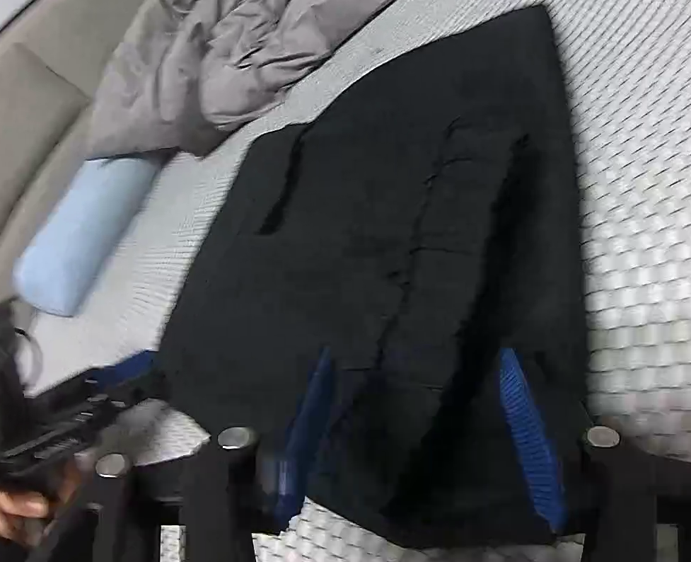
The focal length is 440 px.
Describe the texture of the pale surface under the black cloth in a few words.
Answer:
woven, basket-like pattern
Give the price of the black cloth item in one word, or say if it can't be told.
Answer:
unknown
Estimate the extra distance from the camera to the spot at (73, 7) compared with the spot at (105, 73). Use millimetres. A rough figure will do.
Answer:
Depth difference is 319 millimeters.
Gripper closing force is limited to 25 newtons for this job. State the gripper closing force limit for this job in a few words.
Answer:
25 newtons
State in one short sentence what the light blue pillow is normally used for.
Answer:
It is used to support the head or body while resting.
